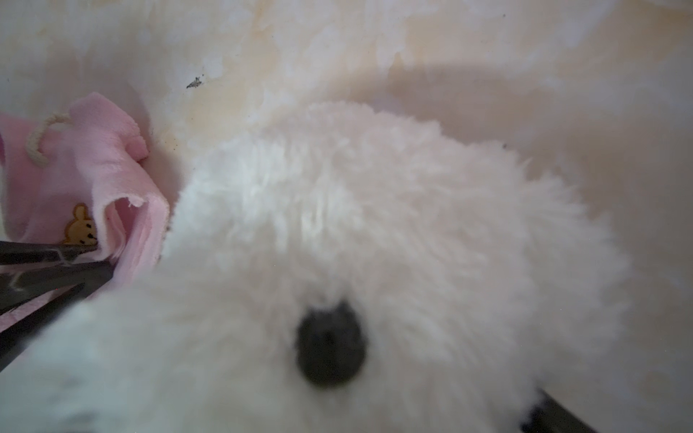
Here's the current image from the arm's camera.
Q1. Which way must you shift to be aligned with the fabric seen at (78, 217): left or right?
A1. It's left for the fabric seen at (78, 217).

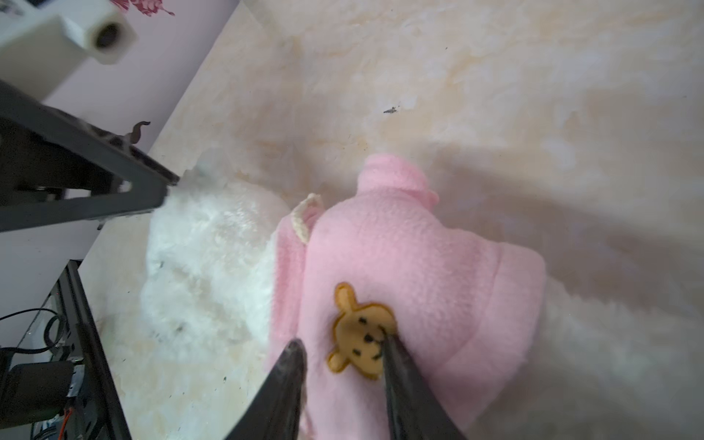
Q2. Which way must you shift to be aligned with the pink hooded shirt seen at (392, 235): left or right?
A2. It's right for the pink hooded shirt seen at (392, 235).

